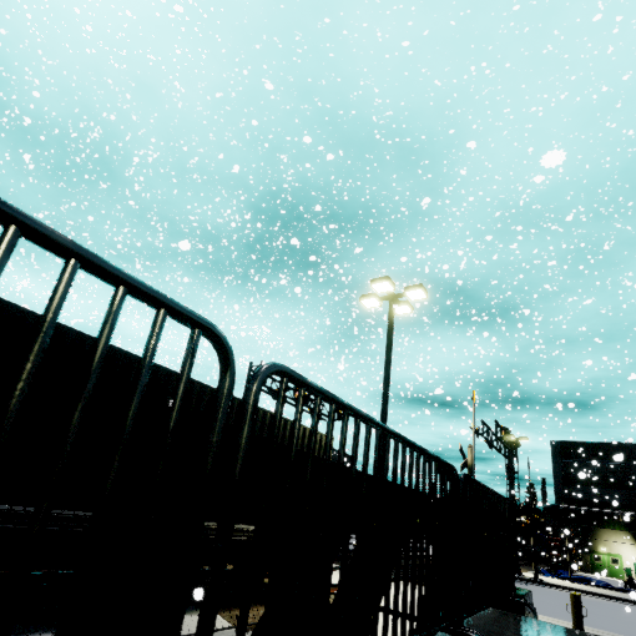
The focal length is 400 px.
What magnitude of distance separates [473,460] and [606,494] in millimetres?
45522

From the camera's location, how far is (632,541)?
44045 millimetres

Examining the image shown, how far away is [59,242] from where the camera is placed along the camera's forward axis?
66 cm

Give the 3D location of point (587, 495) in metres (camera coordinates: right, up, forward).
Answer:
(32.46, -22.02, 48.02)

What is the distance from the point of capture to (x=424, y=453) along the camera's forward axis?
1997 mm

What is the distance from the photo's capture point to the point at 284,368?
1.12 m

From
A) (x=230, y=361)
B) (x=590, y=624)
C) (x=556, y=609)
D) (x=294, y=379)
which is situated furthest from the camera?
(x=556, y=609)

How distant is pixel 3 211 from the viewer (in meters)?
0.60

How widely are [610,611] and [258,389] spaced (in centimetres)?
2528

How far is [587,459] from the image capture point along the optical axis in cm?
4977

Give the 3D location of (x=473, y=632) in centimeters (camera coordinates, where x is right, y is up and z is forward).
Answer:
(86, -177, 211)

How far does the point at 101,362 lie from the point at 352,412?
0.93 metres

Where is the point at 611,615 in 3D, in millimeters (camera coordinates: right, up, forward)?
(12555, -12946, 16625)

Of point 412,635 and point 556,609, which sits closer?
point 412,635

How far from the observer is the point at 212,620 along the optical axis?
783mm

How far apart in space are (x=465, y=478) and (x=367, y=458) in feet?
4.89

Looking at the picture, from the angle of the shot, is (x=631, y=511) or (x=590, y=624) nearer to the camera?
(x=590, y=624)

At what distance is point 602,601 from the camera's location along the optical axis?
21.1 meters

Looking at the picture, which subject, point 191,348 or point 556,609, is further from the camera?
point 556,609

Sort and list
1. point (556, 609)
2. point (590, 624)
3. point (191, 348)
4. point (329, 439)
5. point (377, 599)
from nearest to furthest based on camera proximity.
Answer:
point (191, 348) < point (329, 439) < point (377, 599) < point (590, 624) < point (556, 609)

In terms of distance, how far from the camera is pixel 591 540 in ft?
150

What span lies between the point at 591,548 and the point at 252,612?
179 feet

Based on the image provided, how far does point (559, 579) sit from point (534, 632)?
1312 inches
